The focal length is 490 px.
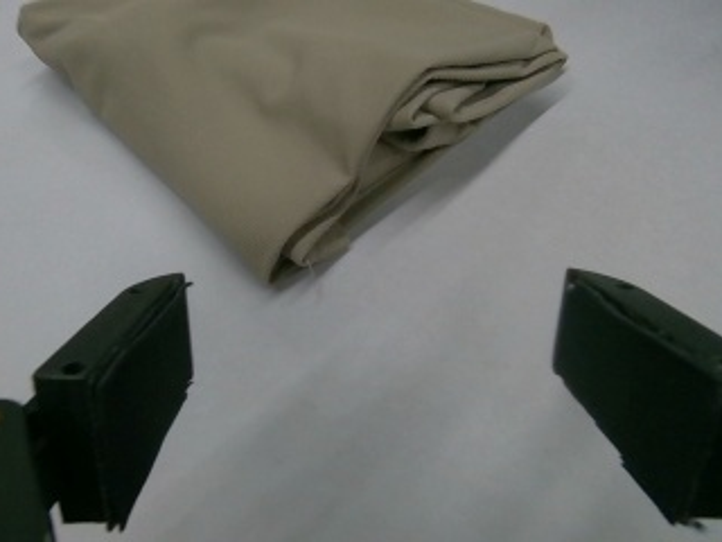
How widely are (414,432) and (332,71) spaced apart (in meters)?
0.11

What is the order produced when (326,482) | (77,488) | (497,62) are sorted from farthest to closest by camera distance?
1. (497,62)
2. (326,482)
3. (77,488)

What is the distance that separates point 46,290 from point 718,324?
204 mm

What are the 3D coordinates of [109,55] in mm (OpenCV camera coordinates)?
(-98, -84, 181)

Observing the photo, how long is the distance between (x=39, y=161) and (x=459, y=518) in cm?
20.1

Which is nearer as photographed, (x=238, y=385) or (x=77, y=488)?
(x=77, y=488)

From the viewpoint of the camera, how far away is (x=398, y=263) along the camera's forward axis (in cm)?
15.7

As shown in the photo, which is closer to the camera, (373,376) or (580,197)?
(373,376)

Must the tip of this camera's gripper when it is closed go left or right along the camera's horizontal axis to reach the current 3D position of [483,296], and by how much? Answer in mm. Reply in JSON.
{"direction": "right", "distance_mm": 35}

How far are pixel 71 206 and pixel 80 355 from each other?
0.14 metres

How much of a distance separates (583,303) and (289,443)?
77 mm

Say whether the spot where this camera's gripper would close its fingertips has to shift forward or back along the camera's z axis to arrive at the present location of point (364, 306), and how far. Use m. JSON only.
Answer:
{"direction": "forward", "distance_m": 0.035}

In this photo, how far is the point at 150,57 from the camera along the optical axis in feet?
0.57

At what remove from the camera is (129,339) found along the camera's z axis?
71 mm

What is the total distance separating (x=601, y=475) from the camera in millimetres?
120

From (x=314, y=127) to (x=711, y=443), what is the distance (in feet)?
0.41

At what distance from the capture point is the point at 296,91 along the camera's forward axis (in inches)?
6.26

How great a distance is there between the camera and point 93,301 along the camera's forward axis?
150mm

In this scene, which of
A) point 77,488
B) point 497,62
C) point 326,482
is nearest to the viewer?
point 77,488

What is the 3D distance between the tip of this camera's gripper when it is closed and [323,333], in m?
0.04

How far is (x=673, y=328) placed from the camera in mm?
76

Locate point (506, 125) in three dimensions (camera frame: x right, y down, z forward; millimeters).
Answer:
(56, -57, 196)

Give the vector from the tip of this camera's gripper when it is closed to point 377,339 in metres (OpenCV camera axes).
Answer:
(0.003, 0.013, 0.029)

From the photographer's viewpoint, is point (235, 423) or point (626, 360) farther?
point (235, 423)

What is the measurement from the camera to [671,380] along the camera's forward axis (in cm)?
7.3

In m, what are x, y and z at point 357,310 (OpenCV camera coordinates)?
(-0.001, 0.012, 0.147)

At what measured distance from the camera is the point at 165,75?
17.2cm
